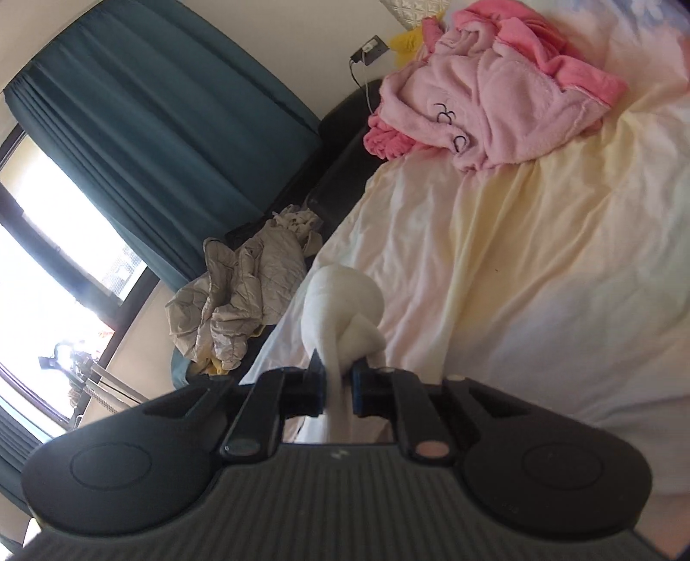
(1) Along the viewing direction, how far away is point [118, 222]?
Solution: 120.3 centimetres.
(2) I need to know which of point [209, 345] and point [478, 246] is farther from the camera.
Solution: Point [209, 345].
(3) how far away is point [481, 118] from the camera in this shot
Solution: 40.3 centimetres.
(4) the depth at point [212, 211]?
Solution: 149.4 centimetres.
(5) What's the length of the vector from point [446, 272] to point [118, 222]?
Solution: 142.3 centimetres.
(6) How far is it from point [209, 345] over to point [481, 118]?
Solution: 109.1 centimetres.
